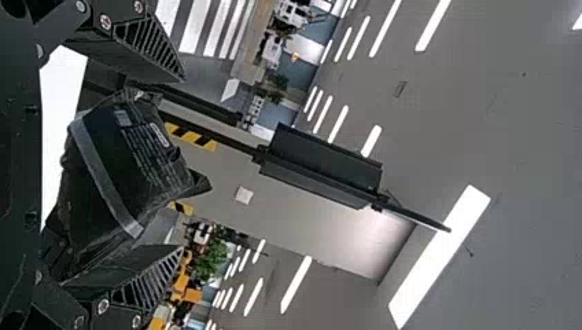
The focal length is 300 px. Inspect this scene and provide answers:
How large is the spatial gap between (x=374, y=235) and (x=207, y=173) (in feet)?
4.948

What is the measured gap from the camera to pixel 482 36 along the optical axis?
2.725m

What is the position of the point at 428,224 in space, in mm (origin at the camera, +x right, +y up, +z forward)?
(815, -365, 1758)

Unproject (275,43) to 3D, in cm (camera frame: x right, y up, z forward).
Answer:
(-45.1, 327.9, 809.0)

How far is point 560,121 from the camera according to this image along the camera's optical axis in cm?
170.3

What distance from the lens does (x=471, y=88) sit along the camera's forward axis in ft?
8.462

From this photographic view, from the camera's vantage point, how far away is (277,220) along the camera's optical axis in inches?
99.44

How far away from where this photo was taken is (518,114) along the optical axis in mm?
2005

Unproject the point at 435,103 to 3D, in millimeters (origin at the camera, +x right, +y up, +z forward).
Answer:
(1485, 615, 3048)

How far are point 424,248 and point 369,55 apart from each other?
189.58 inches

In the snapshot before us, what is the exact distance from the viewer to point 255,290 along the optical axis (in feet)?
24.718

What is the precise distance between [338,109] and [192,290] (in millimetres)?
6500

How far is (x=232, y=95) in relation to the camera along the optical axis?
741.4 cm

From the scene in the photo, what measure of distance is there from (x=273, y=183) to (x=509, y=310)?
1.687 metres

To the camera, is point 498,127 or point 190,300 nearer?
point 498,127

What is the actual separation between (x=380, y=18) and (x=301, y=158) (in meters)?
5.984

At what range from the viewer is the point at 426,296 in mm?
2158

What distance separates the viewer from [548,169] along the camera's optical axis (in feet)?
5.453

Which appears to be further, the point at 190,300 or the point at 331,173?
the point at 190,300

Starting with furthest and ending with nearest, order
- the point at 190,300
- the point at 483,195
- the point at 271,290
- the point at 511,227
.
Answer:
1. the point at 190,300
2. the point at 271,290
3. the point at 483,195
4. the point at 511,227

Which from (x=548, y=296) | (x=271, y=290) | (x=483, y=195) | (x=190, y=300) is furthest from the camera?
(x=190, y=300)

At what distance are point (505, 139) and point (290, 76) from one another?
9043mm

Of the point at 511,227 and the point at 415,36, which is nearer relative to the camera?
the point at 511,227
